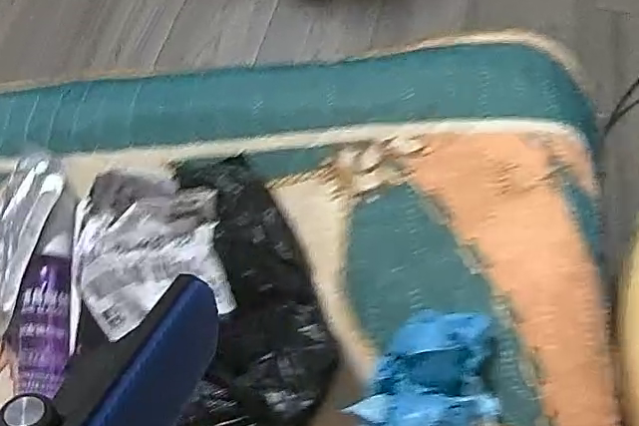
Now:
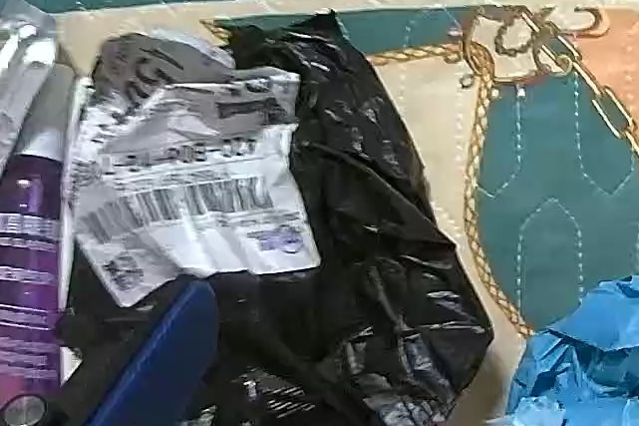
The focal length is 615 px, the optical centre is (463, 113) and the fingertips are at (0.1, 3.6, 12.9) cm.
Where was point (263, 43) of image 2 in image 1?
[196, 174]
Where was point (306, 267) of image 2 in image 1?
[226, 312]
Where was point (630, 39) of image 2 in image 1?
[450, 154]
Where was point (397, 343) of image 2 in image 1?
[283, 359]
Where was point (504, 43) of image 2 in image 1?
[359, 166]
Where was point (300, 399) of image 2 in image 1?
[225, 398]
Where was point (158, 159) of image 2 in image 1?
[134, 247]
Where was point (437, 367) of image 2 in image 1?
[306, 372]
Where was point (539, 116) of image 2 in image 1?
[385, 213]
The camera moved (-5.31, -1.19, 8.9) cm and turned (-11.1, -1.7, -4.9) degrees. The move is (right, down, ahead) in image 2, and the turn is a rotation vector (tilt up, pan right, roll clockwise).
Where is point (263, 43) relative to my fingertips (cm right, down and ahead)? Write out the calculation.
Same point in image 1: (196, 174)
Lens distortion: too large to triangulate
Depth by eye ≈ 15.7 cm
Right of the camera ≈ -5.3 cm
Down from the camera ≈ -1.9 cm
Offset = (right, down, depth) − fingertips = (-5.3, -1.9, 15.7) − (0.1, 3.6, 12.9) = (-5.4, -5.5, 2.8) cm
Between the fingers? no
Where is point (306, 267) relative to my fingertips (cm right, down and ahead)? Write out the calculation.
Same point in image 1: (226, 312)
Lens distortion: too large to triangulate
Depth by eye ≈ 14.5 cm
Right of the camera ≈ -3.9 cm
Down from the camera ≈ 3.8 cm
Offset = (right, down, depth) − fingertips = (-3.9, 3.8, 14.5) − (0.1, 3.6, 12.9) = (-4.0, 0.2, 1.6) cm
Between the fingers? maybe
